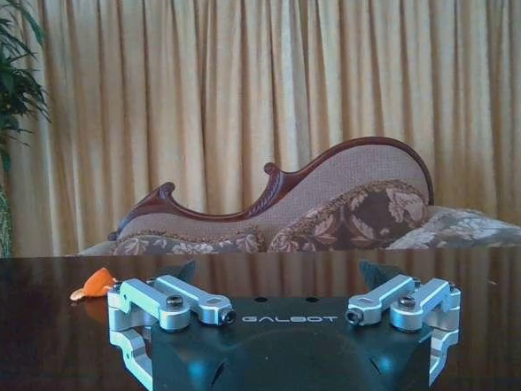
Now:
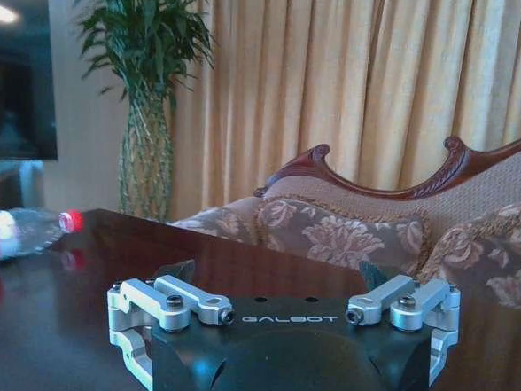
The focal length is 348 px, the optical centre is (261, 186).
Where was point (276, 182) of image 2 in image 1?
[129, 222]
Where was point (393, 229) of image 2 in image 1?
[234, 244]
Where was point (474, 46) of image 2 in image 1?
[278, 94]
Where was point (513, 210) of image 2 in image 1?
[314, 212]
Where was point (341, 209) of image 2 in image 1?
[190, 236]
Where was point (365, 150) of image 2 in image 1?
[210, 184]
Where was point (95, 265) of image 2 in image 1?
out of view
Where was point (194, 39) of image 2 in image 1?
[25, 94]
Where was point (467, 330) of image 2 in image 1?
[223, 265]
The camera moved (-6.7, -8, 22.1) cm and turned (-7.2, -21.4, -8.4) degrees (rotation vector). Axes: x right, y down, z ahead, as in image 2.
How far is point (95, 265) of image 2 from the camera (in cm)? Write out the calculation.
Same point in image 1: out of view, so can't triangulate
Estimated depth ~ 44.5 cm
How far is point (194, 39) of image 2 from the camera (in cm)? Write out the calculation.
Same point in image 1: (25, 94)
Lens distortion: small
Without the rotation = (25, 94) rotated by (7.2, 21.4, 8.4) degrees = (193, 41)
Disparity in y = 41 - 39 = 2 px, too small to triangulate
Estimated depth ~ 208.5 cm
